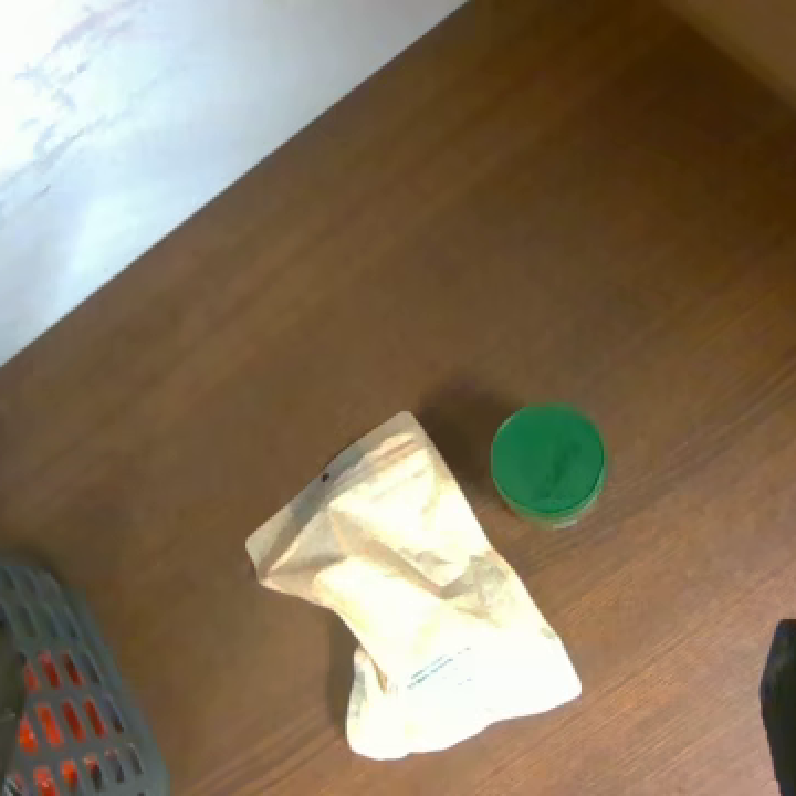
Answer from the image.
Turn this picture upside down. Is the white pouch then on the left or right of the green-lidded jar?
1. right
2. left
1
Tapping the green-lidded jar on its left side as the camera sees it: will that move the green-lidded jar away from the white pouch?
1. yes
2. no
1
